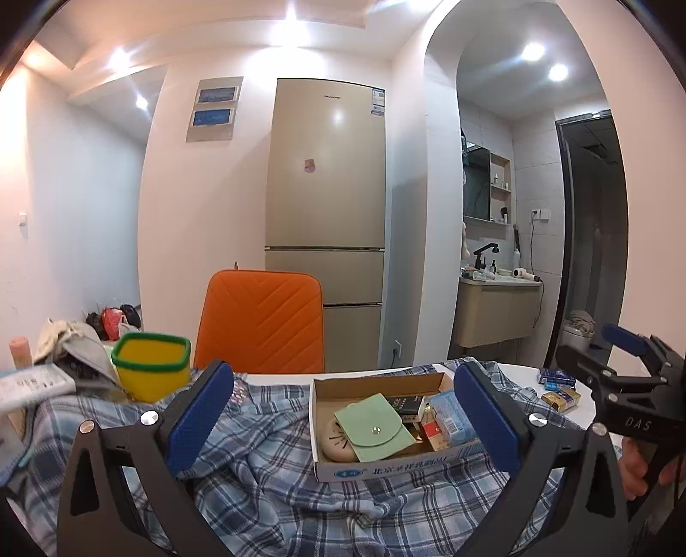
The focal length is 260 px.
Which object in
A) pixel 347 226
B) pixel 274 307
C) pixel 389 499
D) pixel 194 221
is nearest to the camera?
pixel 389 499

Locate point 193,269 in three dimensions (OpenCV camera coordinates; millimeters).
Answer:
(-917, -101, 1447)

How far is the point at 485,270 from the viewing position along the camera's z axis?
6.015 ft

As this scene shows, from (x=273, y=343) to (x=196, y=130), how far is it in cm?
149.4

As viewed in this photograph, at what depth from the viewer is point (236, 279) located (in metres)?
0.70

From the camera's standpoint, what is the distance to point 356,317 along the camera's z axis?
117.6 cm

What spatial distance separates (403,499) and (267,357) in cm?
54.8

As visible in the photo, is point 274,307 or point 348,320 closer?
point 274,307

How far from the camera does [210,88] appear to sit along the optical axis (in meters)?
1.23

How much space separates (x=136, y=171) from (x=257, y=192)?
8.259 feet

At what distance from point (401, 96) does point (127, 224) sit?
3248mm

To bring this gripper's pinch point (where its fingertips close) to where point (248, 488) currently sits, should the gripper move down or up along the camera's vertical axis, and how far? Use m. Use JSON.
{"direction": "down", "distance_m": 0.176}

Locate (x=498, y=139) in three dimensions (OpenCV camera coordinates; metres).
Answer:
(1.385, -1.300, 1.758)

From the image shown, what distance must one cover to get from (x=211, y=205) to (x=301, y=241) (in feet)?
2.53

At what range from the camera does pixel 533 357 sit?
1.69m

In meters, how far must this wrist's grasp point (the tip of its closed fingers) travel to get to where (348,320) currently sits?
1.05

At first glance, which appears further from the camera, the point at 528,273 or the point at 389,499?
the point at 528,273

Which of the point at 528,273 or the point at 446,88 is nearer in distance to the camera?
the point at 446,88

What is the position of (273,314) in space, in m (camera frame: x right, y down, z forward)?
(-0.182, 0.077, 0.684)

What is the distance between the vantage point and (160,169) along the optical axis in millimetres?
1274

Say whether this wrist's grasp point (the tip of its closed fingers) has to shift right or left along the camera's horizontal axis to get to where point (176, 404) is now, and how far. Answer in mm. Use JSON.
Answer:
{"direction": "left", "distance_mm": 56}

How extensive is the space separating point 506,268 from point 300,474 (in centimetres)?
225.0

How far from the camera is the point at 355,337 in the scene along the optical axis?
119.4cm

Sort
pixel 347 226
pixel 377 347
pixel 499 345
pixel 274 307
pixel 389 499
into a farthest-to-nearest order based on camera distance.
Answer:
pixel 499 345 > pixel 377 347 > pixel 347 226 > pixel 274 307 > pixel 389 499

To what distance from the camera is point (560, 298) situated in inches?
58.42

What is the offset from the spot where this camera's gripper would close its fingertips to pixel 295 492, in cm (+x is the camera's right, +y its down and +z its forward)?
(-4.8, 17.8, 7.6)

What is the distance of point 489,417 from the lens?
0.07 m
